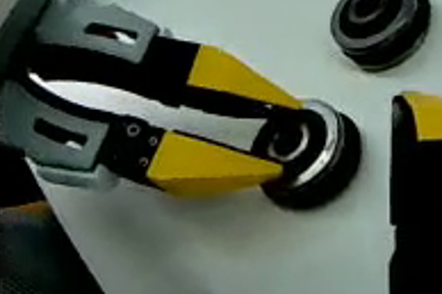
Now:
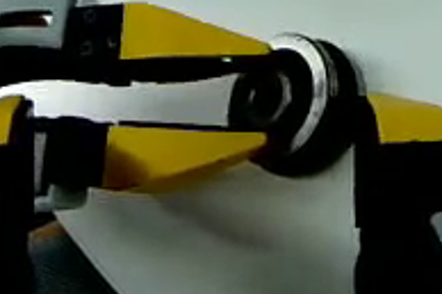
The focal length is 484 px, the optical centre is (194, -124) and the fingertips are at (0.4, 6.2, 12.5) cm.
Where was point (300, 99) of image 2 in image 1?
[313, 148]
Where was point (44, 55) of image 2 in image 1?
[118, 65]
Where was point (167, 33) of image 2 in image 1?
[228, 75]
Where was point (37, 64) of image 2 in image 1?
[106, 70]
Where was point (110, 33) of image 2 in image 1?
[182, 63]
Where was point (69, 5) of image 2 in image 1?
[153, 33]
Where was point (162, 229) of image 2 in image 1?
[163, 231]
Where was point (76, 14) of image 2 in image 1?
[156, 41]
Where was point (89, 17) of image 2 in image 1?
[166, 46]
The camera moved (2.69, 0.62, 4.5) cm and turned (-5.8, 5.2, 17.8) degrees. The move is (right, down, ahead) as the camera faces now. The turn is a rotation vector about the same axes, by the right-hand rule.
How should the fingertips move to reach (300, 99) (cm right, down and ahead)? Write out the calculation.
In image 1: (313, 148)
Lens distortion: too large to triangulate
Depth by eye: about 11.9 cm
Right of the camera: about 2.9 cm
Down from the camera: about 6.0 cm
From the fingertips = (right, down, depth) - fingertips = (2.9, 6.0, 11.9) - (0.4, 6.2, 12.5) = (2.5, -0.2, -0.6) cm
Is that point where the fingertips would close? maybe
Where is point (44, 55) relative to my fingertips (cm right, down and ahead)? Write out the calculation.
In image 1: (118, 65)
Lens distortion: too large to triangulate
Depth by eye: about 15.0 cm
Right of the camera: about -5.0 cm
Down from the camera: about 6.0 cm
From the fingertips = (right, down, depth) - fingertips = (-5.0, 6.0, 15.0) - (0.4, 6.2, 12.5) = (-5.4, -0.2, 2.5) cm
Is that point where the fingertips would close? no
